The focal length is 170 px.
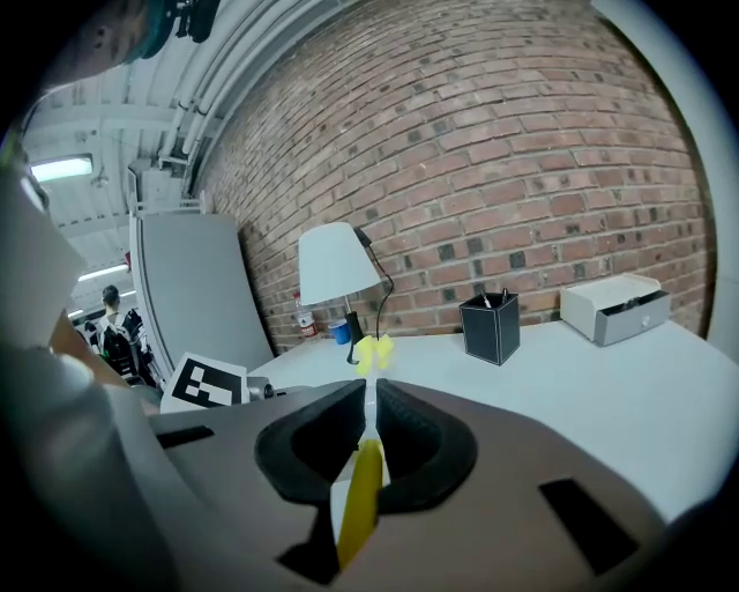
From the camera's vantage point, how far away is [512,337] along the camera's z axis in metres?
0.284

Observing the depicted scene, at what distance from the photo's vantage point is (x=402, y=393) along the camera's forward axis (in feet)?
0.271

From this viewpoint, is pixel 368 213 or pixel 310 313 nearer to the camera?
pixel 368 213

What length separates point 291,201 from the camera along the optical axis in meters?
0.651

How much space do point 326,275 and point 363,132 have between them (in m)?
0.501

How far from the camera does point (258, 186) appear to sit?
0.737 metres

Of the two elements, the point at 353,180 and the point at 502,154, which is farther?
the point at 353,180

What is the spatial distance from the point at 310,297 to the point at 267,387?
0.255 meters

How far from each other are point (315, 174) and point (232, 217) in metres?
0.603

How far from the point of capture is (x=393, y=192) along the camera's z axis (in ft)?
1.538

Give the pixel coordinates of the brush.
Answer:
(360, 503)

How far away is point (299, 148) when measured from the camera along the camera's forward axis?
571 millimetres

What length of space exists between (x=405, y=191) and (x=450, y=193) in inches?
4.94

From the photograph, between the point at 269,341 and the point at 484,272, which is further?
the point at 269,341

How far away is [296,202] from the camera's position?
0.641m

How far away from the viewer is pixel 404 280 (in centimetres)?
51.9

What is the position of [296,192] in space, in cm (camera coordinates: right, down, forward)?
(-31.4, -41.9, 63.0)

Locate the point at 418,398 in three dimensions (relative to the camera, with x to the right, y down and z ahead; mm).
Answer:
(22, 50, 76)
